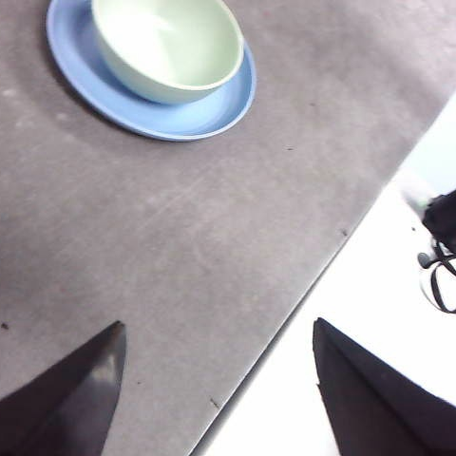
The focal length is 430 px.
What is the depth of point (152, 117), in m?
0.403
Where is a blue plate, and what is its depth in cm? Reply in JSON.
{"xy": [199, 119], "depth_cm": 42.8}
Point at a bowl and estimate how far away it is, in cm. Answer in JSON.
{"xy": [172, 51], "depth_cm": 44.8}
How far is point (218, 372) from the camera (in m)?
0.339
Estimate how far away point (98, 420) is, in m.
0.100
